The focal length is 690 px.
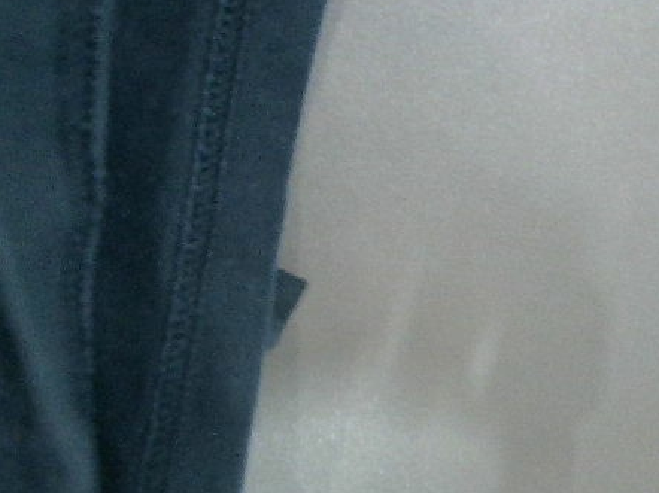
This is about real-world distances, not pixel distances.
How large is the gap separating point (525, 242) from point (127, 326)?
87mm

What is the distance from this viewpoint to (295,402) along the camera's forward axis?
0.153 m

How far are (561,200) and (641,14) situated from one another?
1.79 inches

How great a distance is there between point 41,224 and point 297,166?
0.050 metres

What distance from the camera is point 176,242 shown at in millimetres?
133

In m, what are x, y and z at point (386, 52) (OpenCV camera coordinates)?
(0.012, -0.041, 0.143)

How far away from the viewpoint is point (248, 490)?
155 millimetres

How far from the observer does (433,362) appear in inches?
6.17

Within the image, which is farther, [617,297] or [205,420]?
[617,297]

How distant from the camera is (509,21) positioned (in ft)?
0.480

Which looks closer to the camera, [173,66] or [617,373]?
[173,66]

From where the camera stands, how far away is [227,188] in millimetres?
135

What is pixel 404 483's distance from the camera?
0.161 metres

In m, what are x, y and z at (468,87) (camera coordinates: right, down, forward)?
(0.030, -0.035, 0.147)

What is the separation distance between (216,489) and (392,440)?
0.137 feet

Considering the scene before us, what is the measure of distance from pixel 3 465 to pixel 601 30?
6.02 inches

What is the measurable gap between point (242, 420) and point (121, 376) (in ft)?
0.082

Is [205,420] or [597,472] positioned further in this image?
[597,472]

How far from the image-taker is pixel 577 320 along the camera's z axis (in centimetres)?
16.1

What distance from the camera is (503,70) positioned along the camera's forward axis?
0.485 feet

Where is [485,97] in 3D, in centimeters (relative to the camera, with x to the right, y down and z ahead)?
(3.4, -3.3, 14.8)
